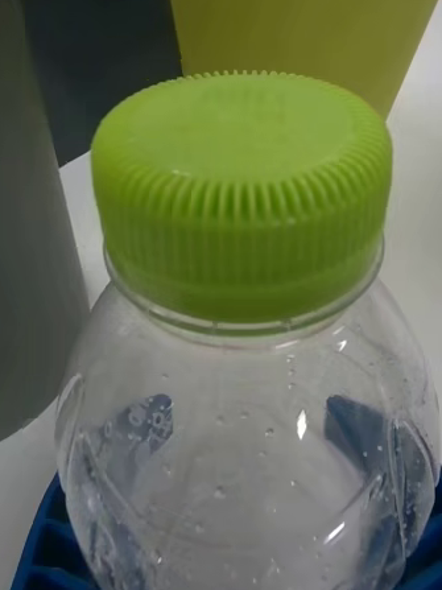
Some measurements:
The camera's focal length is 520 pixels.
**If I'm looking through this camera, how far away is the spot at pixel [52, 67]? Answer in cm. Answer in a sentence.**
The distance from the camera to the spot at pixel [52, 67] is 159 centimetres.

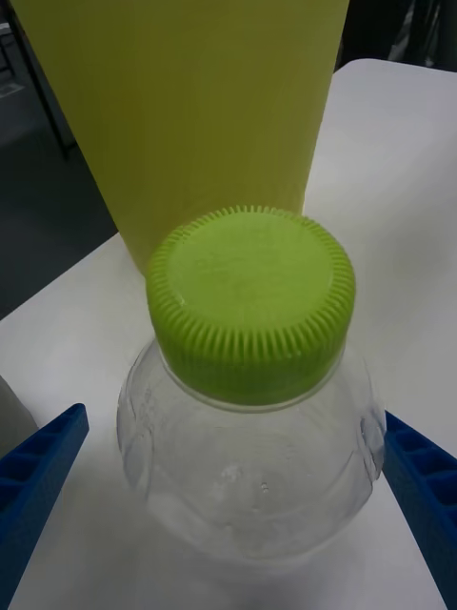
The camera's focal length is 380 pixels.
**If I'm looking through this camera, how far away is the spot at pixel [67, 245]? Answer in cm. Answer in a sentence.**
The distance from the camera to the spot at pixel [67, 245] is 145 centimetres.

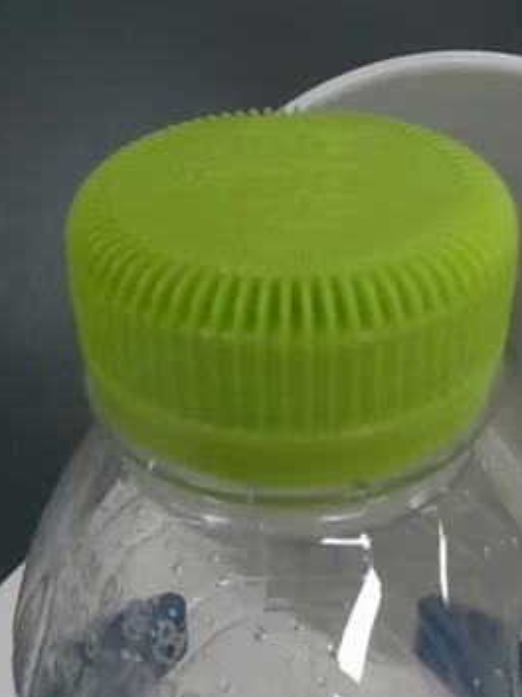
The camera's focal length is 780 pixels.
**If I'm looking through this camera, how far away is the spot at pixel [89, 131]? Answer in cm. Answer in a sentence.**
The distance from the camera to the spot at pixel [89, 131] is 124 centimetres.

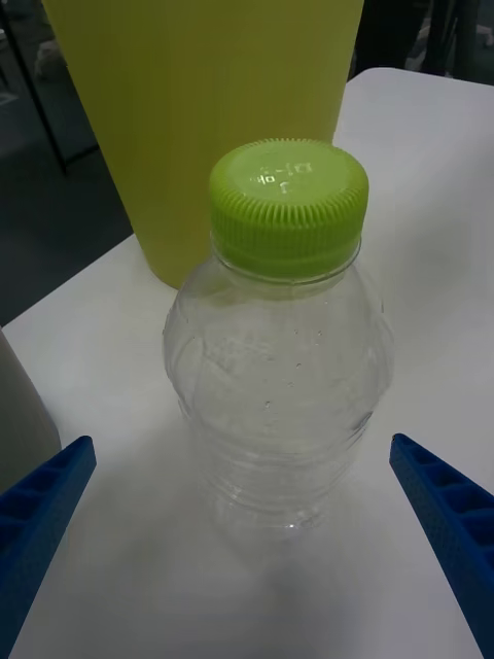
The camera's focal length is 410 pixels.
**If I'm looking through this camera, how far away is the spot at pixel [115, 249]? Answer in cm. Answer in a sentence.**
The distance from the camera to the spot at pixel [115, 249] is 39 centimetres.

